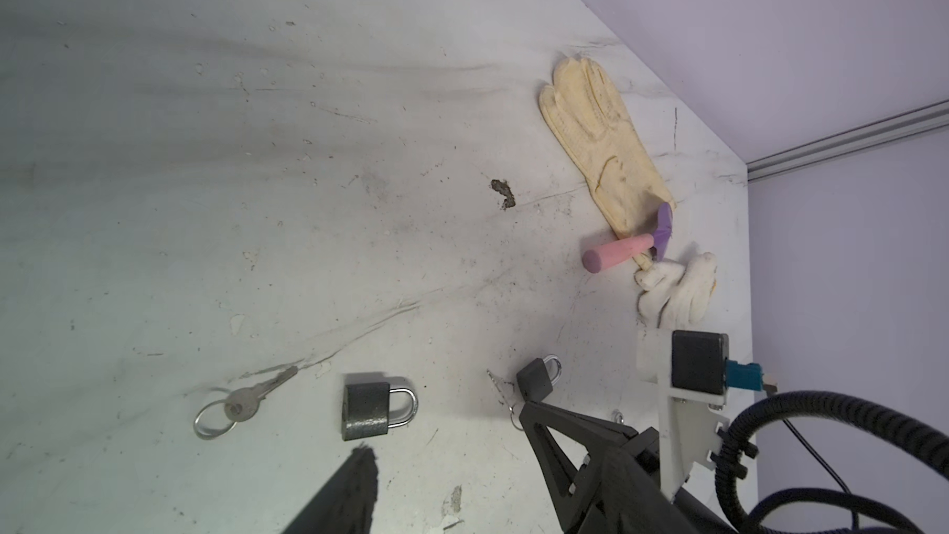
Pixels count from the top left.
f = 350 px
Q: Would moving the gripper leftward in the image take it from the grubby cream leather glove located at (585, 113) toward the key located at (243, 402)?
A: yes
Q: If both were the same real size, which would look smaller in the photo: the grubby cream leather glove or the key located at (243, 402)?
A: the grubby cream leather glove
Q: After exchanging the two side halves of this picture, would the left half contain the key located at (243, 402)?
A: no
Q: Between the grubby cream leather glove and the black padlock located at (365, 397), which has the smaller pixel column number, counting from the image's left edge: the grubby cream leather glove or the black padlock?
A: the black padlock
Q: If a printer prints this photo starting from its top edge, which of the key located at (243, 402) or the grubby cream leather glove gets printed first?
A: the grubby cream leather glove
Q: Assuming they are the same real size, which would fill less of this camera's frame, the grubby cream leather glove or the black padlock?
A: the grubby cream leather glove
